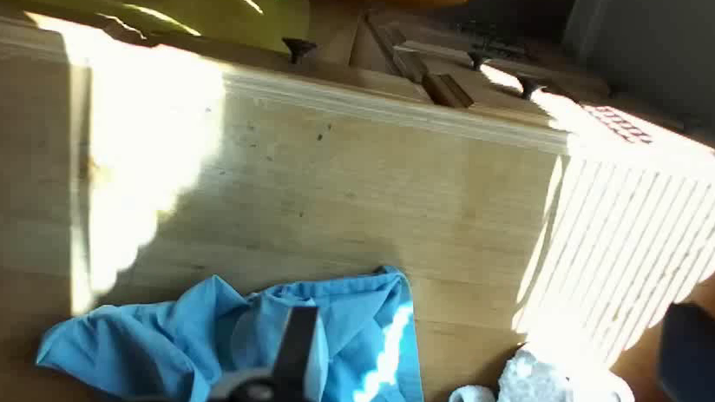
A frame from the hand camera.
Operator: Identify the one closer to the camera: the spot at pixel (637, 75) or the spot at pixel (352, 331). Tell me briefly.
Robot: Should be the spot at pixel (352, 331).
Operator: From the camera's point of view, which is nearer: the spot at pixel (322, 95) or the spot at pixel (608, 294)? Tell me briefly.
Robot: The spot at pixel (322, 95) sits closer.
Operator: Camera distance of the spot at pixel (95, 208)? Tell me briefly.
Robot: 513 millimeters.
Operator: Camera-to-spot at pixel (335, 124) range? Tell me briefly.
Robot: I'd estimate 502 millimeters.
